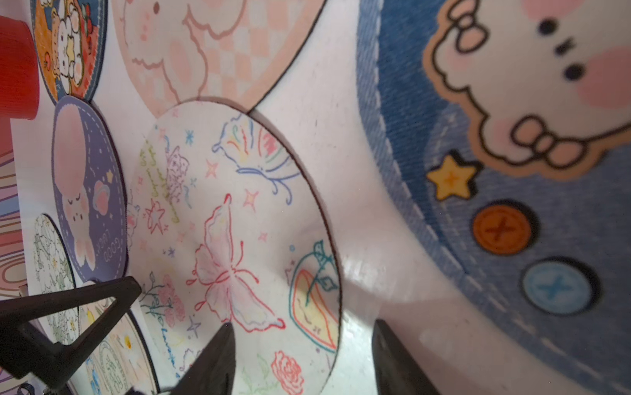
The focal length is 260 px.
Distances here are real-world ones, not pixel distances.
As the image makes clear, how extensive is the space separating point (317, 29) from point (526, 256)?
98 millimetres

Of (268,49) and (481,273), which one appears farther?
(268,49)

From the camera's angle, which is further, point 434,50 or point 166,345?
point 166,345

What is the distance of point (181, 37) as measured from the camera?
14.1 cm

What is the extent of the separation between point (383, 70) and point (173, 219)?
149 mm

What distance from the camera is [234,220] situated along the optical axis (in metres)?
0.14

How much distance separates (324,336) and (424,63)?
105 millimetres

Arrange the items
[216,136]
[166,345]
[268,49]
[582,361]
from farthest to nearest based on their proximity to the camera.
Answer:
[166,345] → [216,136] → [268,49] → [582,361]

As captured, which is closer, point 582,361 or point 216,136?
point 582,361

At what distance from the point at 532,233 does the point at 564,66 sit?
0.04m

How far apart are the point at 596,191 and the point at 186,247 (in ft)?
0.59

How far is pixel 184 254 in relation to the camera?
0.535ft

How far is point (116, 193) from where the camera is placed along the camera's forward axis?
0.668 ft

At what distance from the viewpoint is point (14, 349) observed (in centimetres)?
15.8

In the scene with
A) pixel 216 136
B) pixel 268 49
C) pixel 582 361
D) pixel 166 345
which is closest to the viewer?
pixel 582 361

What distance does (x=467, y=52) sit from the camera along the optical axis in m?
0.07

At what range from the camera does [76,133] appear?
23.3cm

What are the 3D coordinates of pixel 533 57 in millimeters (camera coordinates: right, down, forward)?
(56, -33, 67)

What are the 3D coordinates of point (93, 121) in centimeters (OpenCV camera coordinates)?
(-18.9, -6.0, 21.1)

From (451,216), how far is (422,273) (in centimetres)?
2.1

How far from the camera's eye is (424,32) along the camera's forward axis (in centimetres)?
7.9

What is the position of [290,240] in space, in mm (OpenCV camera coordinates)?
(-12, 18, 118)

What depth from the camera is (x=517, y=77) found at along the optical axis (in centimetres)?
7.0
